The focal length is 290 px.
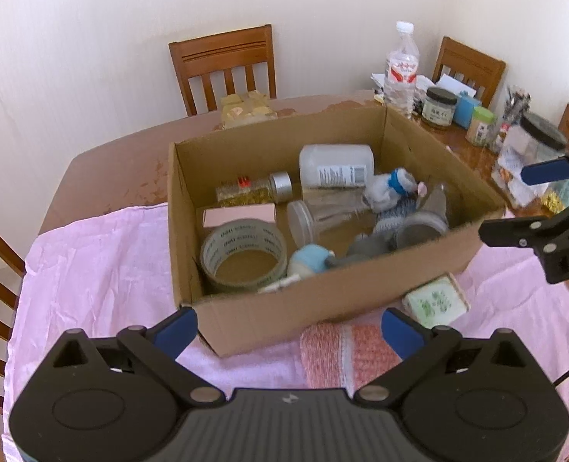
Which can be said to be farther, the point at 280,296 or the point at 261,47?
the point at 261,47

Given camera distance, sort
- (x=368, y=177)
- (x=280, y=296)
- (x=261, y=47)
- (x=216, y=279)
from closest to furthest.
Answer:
1. (x=280, y=296)
2. (x=216, y=279)
3. (x=368, y=177)
4. (x=261, y=47)

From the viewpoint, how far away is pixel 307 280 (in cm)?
16.8

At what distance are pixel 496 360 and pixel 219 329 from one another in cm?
17.1

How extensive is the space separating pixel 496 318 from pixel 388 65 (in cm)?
45.0

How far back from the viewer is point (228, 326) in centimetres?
18.8

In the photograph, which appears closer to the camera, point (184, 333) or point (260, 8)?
point (184, 333)

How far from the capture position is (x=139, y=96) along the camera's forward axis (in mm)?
922

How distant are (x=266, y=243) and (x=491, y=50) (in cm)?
130.0

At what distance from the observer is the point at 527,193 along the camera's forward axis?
1.115 ft

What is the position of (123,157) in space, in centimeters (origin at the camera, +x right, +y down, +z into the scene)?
(-32.3, -15.0, 49.7)

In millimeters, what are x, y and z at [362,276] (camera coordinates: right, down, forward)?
(52, 31, 186)

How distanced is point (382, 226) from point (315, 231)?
0.244 ft

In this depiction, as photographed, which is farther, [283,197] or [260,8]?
[260,8]

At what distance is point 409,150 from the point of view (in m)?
0.334

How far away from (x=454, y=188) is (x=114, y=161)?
577 mm

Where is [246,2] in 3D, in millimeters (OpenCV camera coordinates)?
(-142, -844, 798)

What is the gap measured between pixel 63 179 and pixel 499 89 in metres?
1.510

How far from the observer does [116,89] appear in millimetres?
864

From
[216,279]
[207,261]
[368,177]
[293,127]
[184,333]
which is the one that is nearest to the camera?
[184,333]

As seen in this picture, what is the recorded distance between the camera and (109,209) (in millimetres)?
392

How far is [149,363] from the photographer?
6.9 centimetres

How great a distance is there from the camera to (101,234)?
1.139ft
